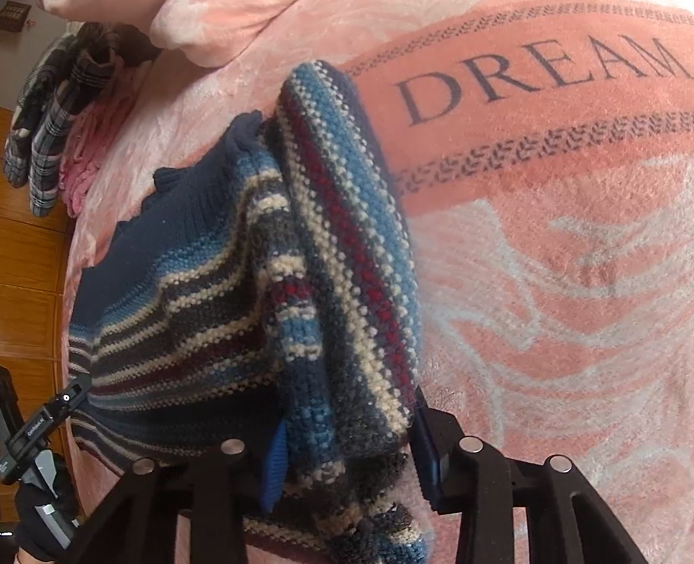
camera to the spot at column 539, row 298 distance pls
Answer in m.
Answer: I'd estimate 0.100 metres.
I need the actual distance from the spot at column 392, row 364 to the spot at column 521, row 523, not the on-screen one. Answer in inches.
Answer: Estimated: 3.6 inches.
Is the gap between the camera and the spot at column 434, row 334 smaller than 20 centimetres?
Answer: Yes
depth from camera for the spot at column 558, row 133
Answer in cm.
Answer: About 10.3 centimetres.
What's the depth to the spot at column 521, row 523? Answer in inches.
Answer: About 3.2 inches.
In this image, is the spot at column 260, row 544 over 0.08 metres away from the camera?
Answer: Yes
